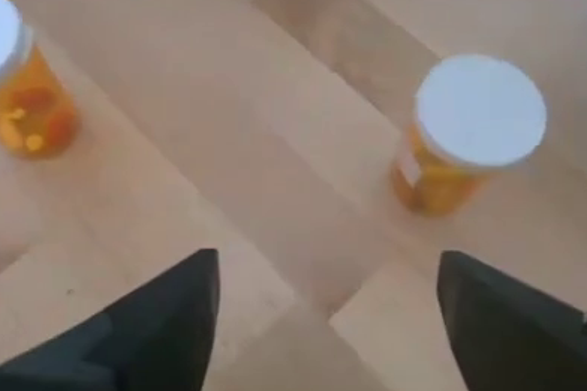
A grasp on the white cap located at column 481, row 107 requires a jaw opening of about 0.048 metres.
